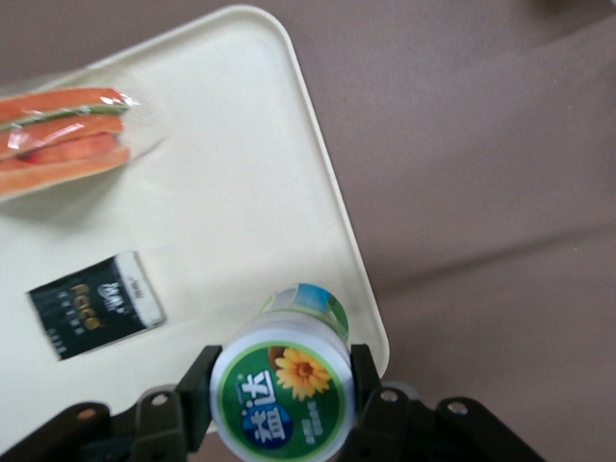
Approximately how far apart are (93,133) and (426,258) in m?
0.231

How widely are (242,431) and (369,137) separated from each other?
0.185 m

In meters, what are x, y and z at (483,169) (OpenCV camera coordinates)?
(0.110, -0.040, 0.238)

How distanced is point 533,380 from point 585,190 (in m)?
0.131

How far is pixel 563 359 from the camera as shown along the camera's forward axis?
0.247 meters

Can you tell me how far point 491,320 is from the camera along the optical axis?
249 mm

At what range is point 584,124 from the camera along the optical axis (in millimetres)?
228

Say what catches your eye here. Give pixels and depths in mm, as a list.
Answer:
- cream tray (231, 192): 255 mm
- green gum (285, 385): 128 mm

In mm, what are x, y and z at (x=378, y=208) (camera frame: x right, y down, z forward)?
(44, -16, 248)

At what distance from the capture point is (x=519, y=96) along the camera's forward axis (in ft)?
0.755

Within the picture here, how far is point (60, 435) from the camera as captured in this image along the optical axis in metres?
0.091

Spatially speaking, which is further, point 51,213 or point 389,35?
point 51,213

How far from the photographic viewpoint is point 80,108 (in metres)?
0.223

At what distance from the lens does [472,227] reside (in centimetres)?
24.3

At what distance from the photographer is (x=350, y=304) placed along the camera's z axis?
254 millimetres

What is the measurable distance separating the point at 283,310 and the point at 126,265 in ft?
0.541

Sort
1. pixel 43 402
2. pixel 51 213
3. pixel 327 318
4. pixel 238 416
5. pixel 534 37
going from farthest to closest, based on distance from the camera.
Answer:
1. pixel 43 402
2. pixel 51 213
3. pixel 534 37
4. pixel 327 318
5. pixel 238 416

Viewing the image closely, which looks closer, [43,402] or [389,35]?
[389,35]
